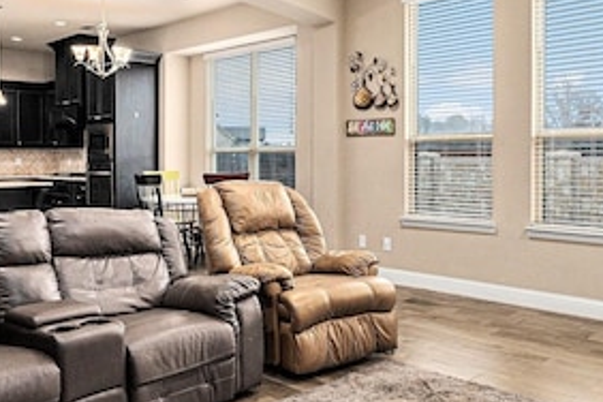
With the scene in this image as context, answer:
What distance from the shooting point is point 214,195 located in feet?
13.7

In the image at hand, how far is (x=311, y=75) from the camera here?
6796 millimetres

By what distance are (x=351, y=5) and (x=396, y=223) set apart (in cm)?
223

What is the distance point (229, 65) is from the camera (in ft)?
28.7

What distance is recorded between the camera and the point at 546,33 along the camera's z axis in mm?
5223

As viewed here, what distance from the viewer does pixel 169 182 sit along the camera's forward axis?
7.98 m

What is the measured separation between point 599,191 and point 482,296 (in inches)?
51.6

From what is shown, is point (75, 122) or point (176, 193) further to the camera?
point (75, 122)

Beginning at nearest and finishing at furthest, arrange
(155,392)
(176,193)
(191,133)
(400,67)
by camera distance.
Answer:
(155,392)
(400,67)
(176,193)
(191,133)

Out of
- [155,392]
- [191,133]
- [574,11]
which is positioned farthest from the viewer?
[191,133]

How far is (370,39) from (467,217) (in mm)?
1962

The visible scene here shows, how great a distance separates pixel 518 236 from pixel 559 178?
1.87 ft

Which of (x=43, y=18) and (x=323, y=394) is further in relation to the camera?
(x=43, y=18)

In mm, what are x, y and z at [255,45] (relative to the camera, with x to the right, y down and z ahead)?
(-596, -1998, 8243)

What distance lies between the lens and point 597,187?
5022 millimetres

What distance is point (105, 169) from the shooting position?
348 inches

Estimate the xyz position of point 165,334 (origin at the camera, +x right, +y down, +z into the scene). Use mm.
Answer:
(-642, 620, 3093)

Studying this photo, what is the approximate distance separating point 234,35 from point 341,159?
2274 millimetres

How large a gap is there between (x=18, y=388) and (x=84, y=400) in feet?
1.10

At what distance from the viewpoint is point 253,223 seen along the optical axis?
14.1 feet

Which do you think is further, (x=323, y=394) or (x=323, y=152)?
(x=323, y=152)

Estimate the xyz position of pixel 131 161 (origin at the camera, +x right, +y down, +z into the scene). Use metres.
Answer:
(-2.33, -0.56, 8.84)

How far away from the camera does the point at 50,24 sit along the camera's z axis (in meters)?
8.54
